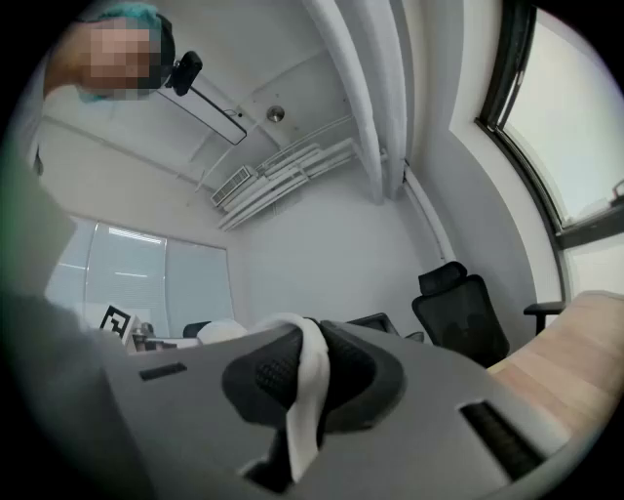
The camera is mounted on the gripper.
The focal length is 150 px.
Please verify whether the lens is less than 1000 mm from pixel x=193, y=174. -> no
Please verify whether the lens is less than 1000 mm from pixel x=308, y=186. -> no
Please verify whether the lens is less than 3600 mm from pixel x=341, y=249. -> yes
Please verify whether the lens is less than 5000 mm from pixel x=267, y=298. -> yes
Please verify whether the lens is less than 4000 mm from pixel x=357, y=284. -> yes
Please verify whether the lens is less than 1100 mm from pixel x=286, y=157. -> no
